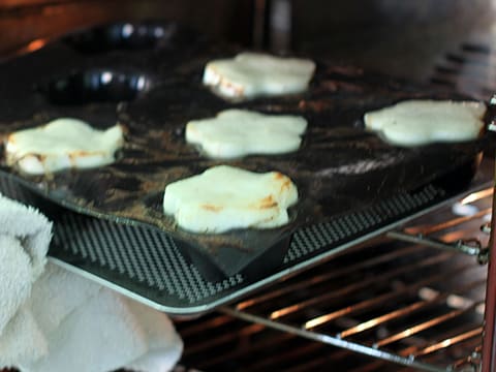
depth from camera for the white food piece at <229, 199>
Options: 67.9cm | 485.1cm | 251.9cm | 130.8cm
67.9cm
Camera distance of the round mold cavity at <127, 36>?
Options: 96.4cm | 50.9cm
96.4cm
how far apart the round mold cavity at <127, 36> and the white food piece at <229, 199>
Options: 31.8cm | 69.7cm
31.8cm
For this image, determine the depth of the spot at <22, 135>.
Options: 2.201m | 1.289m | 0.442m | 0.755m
0.755m
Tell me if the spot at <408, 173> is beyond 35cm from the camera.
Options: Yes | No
Yes
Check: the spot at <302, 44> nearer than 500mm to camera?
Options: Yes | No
No
